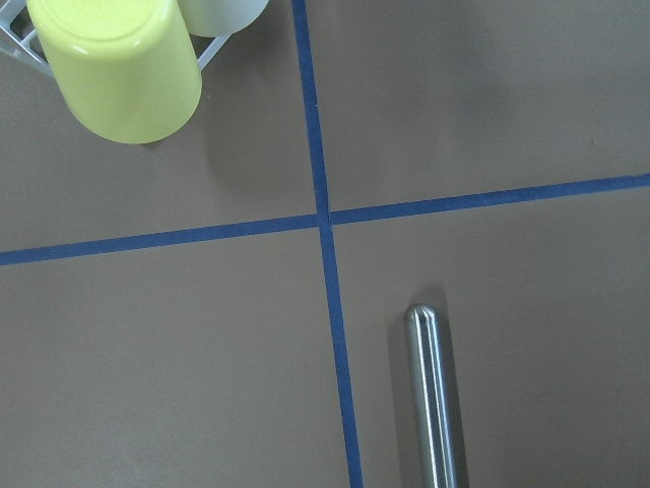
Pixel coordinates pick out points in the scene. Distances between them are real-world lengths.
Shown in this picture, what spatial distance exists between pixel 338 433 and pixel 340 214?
167mm

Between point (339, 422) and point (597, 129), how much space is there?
11.50 inches

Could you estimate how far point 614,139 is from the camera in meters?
0.351

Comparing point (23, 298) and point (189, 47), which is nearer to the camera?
point (189, 47)

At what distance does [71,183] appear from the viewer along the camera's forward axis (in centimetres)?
35.0

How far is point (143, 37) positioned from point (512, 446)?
0.364m

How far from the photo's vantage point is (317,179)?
1.153 ft

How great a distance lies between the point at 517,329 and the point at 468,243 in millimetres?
75

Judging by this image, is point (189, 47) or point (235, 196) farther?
point (235, 196)

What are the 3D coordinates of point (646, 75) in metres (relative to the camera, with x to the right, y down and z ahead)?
(0.238, -0.127, 0.348)

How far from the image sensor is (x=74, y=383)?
1.172 ft

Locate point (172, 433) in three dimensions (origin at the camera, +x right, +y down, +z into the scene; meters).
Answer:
(-0.117, 0.142, 0.359)

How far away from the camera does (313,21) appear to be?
13.61 inches

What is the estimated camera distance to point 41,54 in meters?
0.343

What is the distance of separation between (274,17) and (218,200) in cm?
14.0

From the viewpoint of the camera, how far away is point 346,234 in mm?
353

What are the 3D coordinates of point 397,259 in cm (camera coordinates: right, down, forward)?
(5.4, 1.0, 35.4)

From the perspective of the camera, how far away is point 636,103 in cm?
34.9

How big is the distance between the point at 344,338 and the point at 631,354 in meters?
0.218

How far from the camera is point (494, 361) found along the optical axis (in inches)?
14.09
